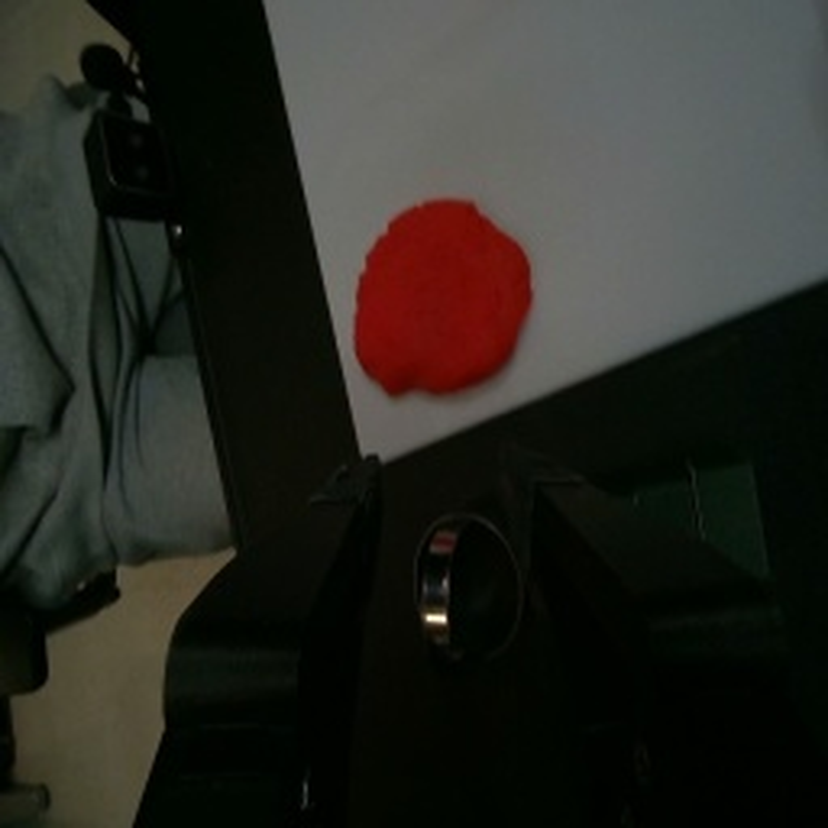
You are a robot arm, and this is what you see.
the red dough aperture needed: 9.3 centimetres
